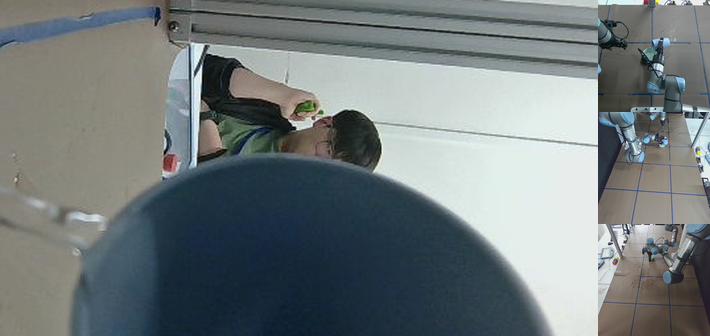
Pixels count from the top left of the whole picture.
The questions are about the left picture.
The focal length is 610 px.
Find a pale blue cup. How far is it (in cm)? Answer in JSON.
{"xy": [318, 298], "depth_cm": 16.4}
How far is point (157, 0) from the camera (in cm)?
54.8
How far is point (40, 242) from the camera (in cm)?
36.3
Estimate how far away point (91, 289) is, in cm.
13.9
